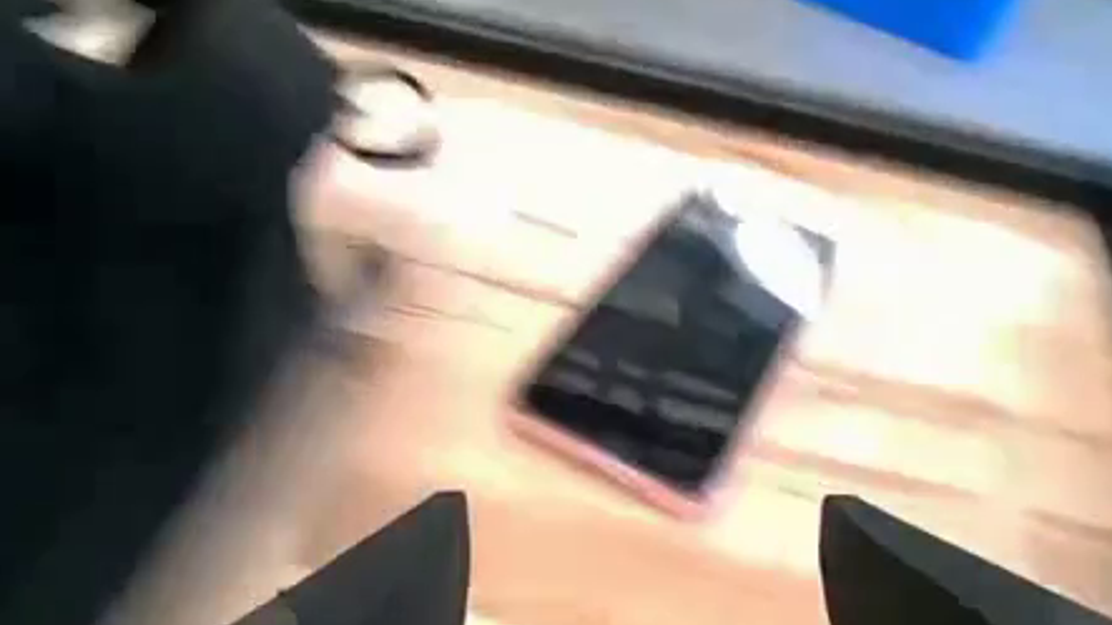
**Question:** Width of the phone seen at (641, 392) please. I need it in inches. Roughly is fine.
**Answer:** About 3 in

